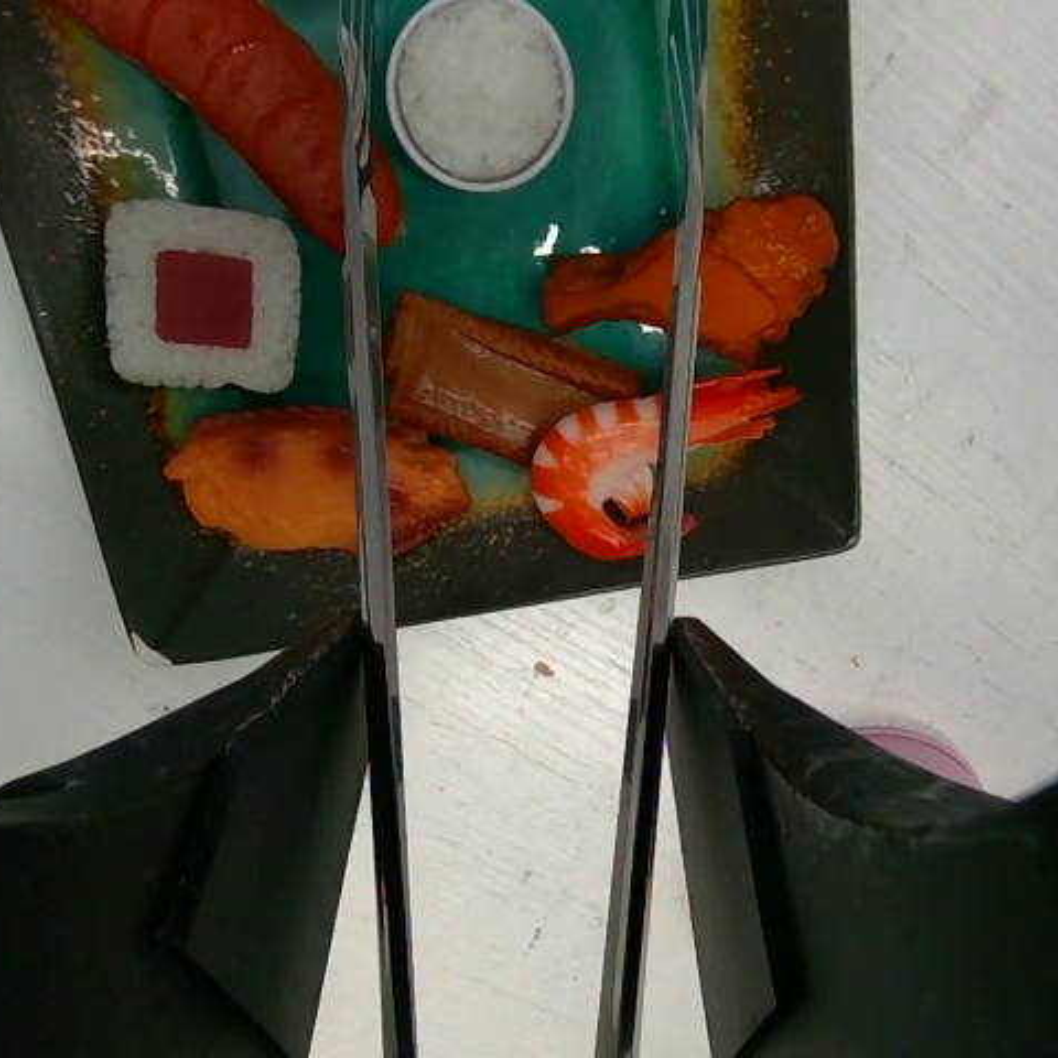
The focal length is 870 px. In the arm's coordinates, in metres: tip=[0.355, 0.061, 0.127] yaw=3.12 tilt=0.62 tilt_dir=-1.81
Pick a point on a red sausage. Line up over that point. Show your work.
Red sausage: pixel (225, 56)
Spot straight below the gripper: (480, 501)
Offset right in the picture ~ -0.053 m
Offset up in the picture ~ 0.106 m
Picture right, in the arm's axes = (cos(yaw), sin(yaw)) = (cos(3.12), sin(3.12)) = (-1.000, 0.022)
Picture up, in the arm's axes = (-sin(yaw), cos(yaw)) = (-0.022, -1.000)
Move = offset right * picture right + offset up * picture up = -0.053 * (-1.000, 0.022) + 0.106 * (-0.022, -1.000) = (0.051, -0.107) m
New position = tip + move = (0.355, 0.061) + (0.051, -0.107) = (0.406, -0.046) m
Length of the move = sqrt(0.051**2 + (-0.107)**2) = 0.119 m
Lined up already (within 0.02 m)? 0.119 >= 0.02, so no
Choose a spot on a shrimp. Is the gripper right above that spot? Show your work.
Shrimp: pixel (594, 463)
Spot straight below the gripper: (480, 501)
Offset right in the picture ~ 0.029 m
Offset up in the picture ~ 0.014 m
Picture right, in the arm's axes = (cos(yaw), sin(yaw)) = (cos(3.12), sin(3.12)) = (-1.000, 0.022)
Picture up, in the arm's axes = (-sin(yaw), cos(yaw)) = (-0.022, -1.000)
Move = offset right * picture right + offset up * picture up = 0.029 * (-1.000, 0.022) + 0.014 * (-0.022, -1.000) = (-0.029, -0.013) m
New position = tip + move = (0.355, 0.061) + (-0.029, -0.013) = (0.326, 0.048) m
Length of the move = sqrt((-0.029)**2 + (-0.013)**2) = 0.032 m
Lined up (within 0.02 m)? 0.032 >= 0.02, so no
